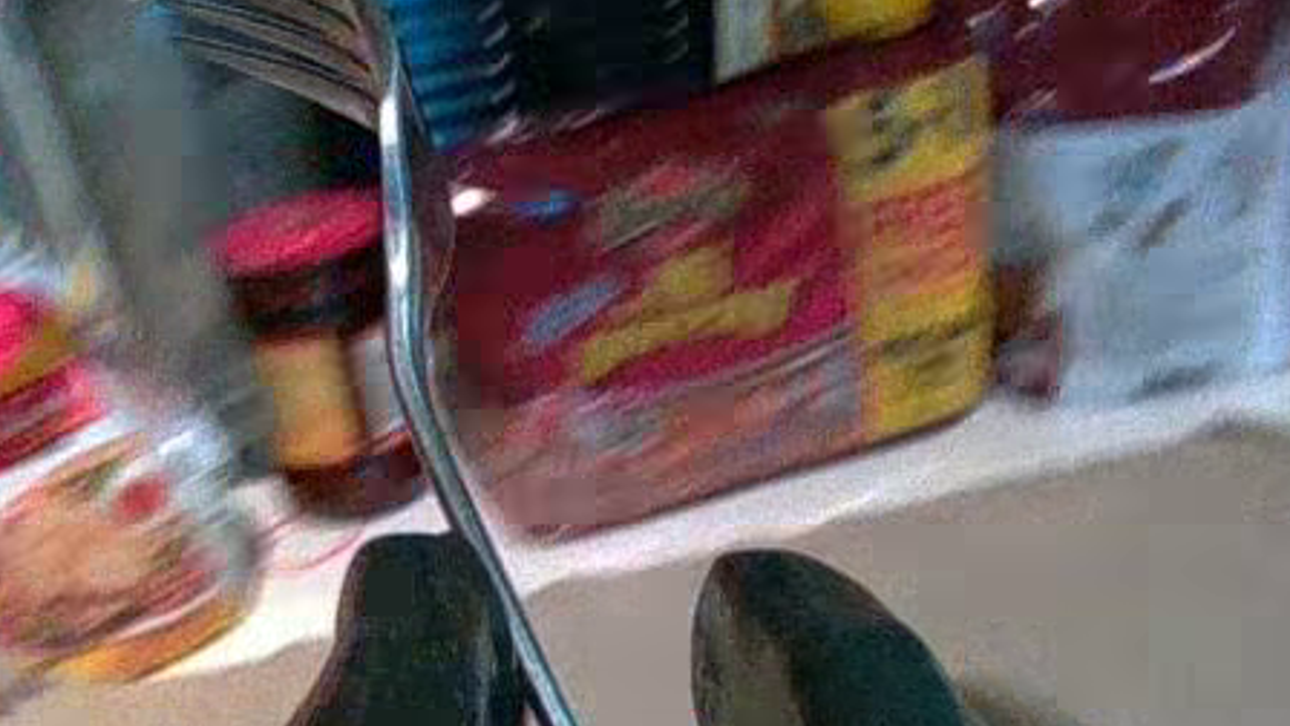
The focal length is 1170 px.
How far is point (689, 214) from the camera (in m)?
0.358
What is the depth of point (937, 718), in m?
0.069
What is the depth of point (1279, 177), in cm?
37.7
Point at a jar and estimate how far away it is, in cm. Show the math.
Position in the image: (303, 260)
Edges: (295, 199), (344, 518)
Size in pixels = √((344 - 295)² + (518 - 199)²) = 323 px
Actual size ≈ 11.7 cm
Depth = focal length · actual size / size in pixels = 1170 · 11.7 / 323 = 42.4 cm
